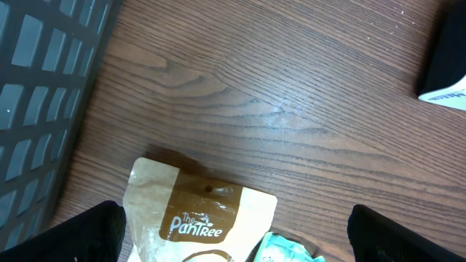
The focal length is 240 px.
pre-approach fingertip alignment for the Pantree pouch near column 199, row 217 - Left 1 inch, down 4 inches
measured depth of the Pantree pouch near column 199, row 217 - 9 inches
